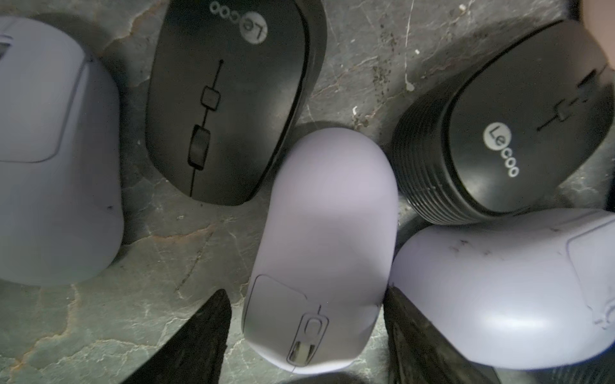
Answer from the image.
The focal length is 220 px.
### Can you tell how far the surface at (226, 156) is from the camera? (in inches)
Relative to the camera, the surface at (226, 156) sits at a depth of 3.4 inches.

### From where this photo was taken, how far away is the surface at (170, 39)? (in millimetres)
The distance from the camera to the surface at (170, 39) is 76 millimetres.

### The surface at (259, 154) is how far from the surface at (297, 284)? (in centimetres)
The Euclidean distance from the surface at (297, 284) to the surface at (259, 154) measures 5.0 centimetres.

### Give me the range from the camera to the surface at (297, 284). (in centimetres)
The surface at (297, 284) lies at roughly 8.0 centimetres from the camera.

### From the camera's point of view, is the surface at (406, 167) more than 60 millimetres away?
Yes

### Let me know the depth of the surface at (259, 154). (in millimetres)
In this image, the depth of the surface at (259, 154) is roughly 88 millimetres.

